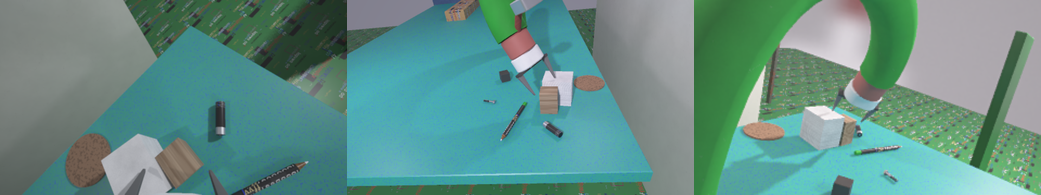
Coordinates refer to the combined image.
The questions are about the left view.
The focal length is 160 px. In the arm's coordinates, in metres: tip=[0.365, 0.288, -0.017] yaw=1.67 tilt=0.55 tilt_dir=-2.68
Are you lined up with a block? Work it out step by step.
Block: at (179, 162)
Going straight down, the gripper lands at: (178, 170)
Gap right in the image ≈ 0.001 m
Gap up in the image ≈ 0.009 m
Image right, in the arm's axes = (cos(yaw), sin(yaw)) = (cos(1.67), sin(1.67)) = (-0.099, 0.995)
Image up, in the arm's axes = (-sin(yaw), cos(yaw)) = (-0.995, -0.099)
Move = gap right × image right + gap up × image up = 0.001 × (-0.099, 0.995) + 0.009 × (-0.995, -0.099) = (-0.009, 0.000) m
Target = tip + move = (0.365, 0.288) + (-0.009, 0.000) = (0.356, 0.288) m
Distance to move = √((-0.009)² + 0.000²) = 0.009 m
Lined up (within 0.02 m)? 0.009 < 0.02, so yes
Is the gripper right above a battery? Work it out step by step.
Battery: at (220, 119)
Going straight down, the gripper lands at: (178, 170)
Gap right in the image ≈ 0.054 m
Gap up in the image ≈ 0.067 m
Image right, in the arm's axes = (cos(yaw), sin(yaw)) = (cos(1.67), sin(1.67)) = (-0.099, 0.995)
Image up, in the arm's axes = (-sin(yaw), cos(yaw)) = (-0.995, -0.099)
Move = gap right × image right + gap up × image up = 0.054 × (-0.099, 0.995) + 0.067 × (-0.995, -0.099) = (-0.072, 0.047) m
Target = tip + move = (0.365, 0.288) + (-0.072, 0.047) = (0.293, 0.335) m
Distance to move = √((-0.072)² + 0.047²) = 0.086 m
Lined up (within 0.02 m)? 0.086 ≥ 0.02, so no
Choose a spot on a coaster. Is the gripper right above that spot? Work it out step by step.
Coaster: at (87, 160)
Going straight down, the gripper lands at: (178, 170)
Gap right in the image ≈ -0.170 m
Gap up in the image ≈ 0.007 m
Image right, in the arm's axes = (cos(yaw), sin(yaw)) = (cos(1.67), sin(1.67)) = (-0.099, 0.995)
Image up, in the arm's axes = (-sin(yaw), cos(yaw)) = (-0.995, -0.099)
Move = gap right × image right + gap up × image up = -0.170 × (-0.099, 0.995) + 0.007 × (-0.995, -0.099) = (0.010, -0.170) m
Target = tip + move = (0.365, 0.288) + (0.010, -0.170) = (0.375, 0.118) m
Distance to move = √(0.010² + (-0.170)²) = 0.170 m
Lined up (within 0.02 m)? 0.170 ≥ 0.02, so no
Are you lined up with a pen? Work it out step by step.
Pen: at (271, 179)
Going straight down, the gripper lands at: (178, 170)
Gap right in the image ≈ 0.108 m
Gap up in the image ≈ -0.011 m
Image right, in the arm's axes = (cos(yaw), sin(yaw)) = (cos(1.67), sin(1.67)) = (-0.099, 0.995)
Image up, in the arm's axes = (-sin(yaw), cos(yaw)) = (-0.995, -0.099)
Move = gap right × image right + gap up × image up = 0.108 × (-0.099, 0.995) + (-0.011) × (-0.995, -0.099) = (0.000, 0.109) m
Target = tip + move = (0.365, 0.288) + (0.000, 0.109) = (0.365, 0.397) m
Distance to move = √(0.000² + 0.109²) = 0.109 m
Lined up (within 0.02 m)? 0.109 ≥ 0.02, so no
